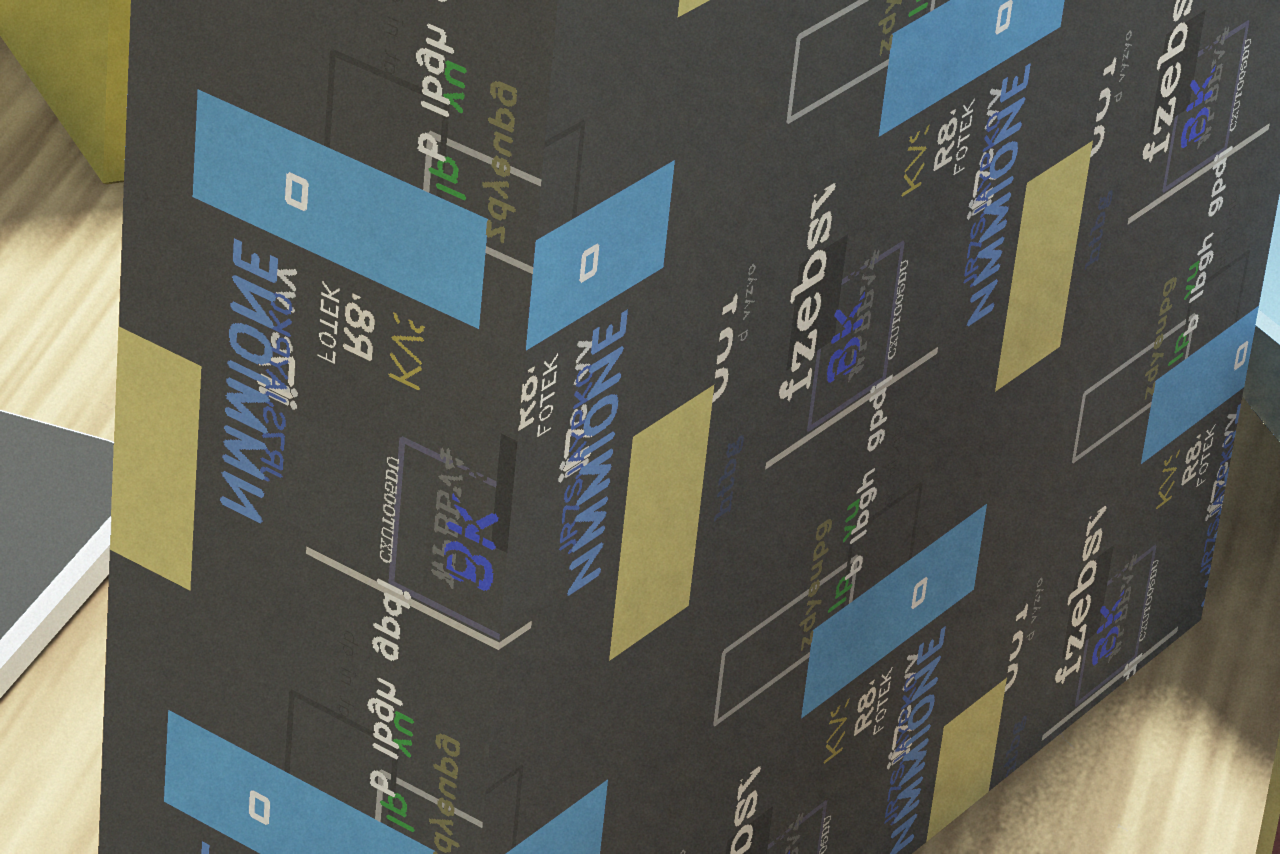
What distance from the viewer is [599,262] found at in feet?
1.639

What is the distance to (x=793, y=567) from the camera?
56.6 centimetres

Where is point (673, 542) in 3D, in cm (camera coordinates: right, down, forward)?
(0.4, 1.3, 53.8)

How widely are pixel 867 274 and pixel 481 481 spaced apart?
6.8 cm

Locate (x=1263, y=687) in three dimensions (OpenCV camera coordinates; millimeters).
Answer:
(88, 37, 671)

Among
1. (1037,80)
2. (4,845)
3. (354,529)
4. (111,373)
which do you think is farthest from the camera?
(111,373)

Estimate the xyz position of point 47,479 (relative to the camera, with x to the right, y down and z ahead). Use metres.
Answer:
(-0.084, 0.007, 0.673)

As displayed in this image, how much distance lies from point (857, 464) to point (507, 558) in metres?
0.075

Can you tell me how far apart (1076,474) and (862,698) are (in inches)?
1.96

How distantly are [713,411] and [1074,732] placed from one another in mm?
141

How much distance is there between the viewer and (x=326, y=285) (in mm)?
508

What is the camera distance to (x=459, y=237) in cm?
49.3

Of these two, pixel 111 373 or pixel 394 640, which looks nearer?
pixel 394 640

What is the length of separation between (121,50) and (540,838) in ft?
0.812

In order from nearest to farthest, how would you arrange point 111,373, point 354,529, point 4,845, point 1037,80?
1. point 354,529
2. point 1037,80
3. point 4,845
4. point 111,373

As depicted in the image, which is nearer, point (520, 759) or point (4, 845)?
point (520, 759)

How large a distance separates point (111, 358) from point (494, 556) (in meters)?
0.221

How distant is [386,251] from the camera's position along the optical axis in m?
0.501

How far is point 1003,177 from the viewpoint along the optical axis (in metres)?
0.573

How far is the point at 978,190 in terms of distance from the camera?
56.8cm

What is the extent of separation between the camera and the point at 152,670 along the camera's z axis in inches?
21.66

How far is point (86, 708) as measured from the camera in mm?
641

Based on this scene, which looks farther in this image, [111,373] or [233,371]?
[111,373]
